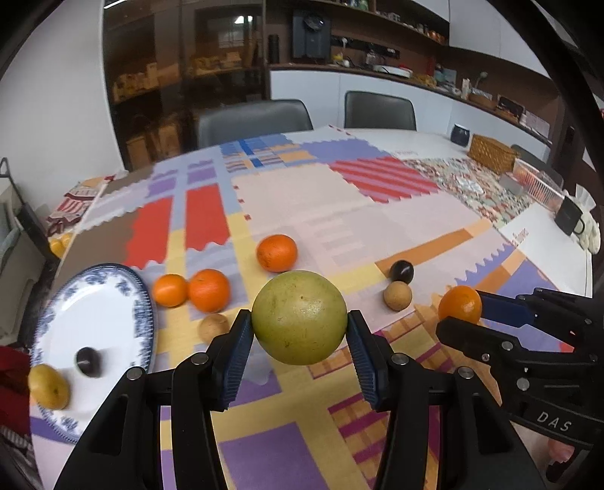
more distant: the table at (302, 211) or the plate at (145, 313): The table
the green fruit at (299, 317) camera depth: 10 centimeters
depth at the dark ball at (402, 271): 21 centimeters
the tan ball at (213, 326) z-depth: 17 centimeters
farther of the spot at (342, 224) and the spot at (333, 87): The spot at (333, 87)
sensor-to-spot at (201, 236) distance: 28 centimeters
